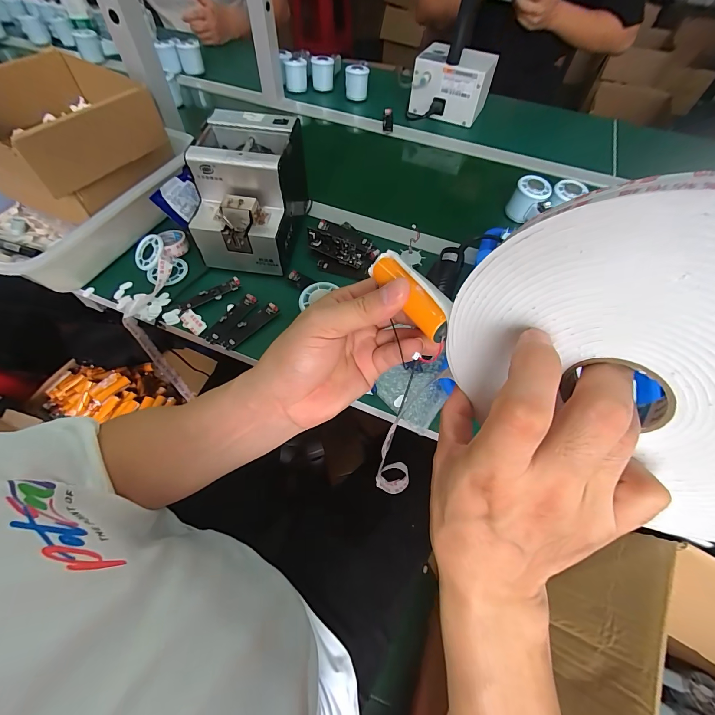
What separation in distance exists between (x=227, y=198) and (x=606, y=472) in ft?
1.62

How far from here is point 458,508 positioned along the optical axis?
180mm

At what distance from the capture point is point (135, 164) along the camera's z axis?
1.598 feet

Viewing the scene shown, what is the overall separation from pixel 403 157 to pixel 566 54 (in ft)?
2.30

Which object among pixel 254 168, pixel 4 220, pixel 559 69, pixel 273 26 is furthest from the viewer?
pixel 559 69

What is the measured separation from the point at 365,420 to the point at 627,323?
2.944ft

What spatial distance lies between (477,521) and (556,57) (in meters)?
1.48

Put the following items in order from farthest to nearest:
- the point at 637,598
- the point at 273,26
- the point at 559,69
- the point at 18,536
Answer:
the point at 559,69 > the point at 273,26 > the point at 637,598 > the point at 18,536

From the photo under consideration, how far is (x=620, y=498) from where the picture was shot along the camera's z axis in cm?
15.7

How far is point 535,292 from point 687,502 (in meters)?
0.12

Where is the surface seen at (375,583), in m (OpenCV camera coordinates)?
(0.024, 0.310, 0.465)

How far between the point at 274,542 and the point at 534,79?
5.047ft

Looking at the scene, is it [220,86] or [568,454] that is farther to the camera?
[220,86]

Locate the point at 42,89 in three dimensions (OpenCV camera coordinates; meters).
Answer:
(-0.463, -0.394, 0.498)

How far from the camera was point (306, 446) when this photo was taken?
3.311 feet

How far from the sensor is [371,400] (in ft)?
1.38

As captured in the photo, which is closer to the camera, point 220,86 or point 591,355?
point 591,355

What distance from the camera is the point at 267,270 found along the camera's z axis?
1.686ft

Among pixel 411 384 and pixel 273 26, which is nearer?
pixel 411 384

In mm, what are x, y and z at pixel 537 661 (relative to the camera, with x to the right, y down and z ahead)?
(99, 167, 186)

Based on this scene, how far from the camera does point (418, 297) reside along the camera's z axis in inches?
8.54

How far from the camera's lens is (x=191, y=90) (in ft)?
2.88

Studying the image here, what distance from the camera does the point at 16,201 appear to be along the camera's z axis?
1.679 ft
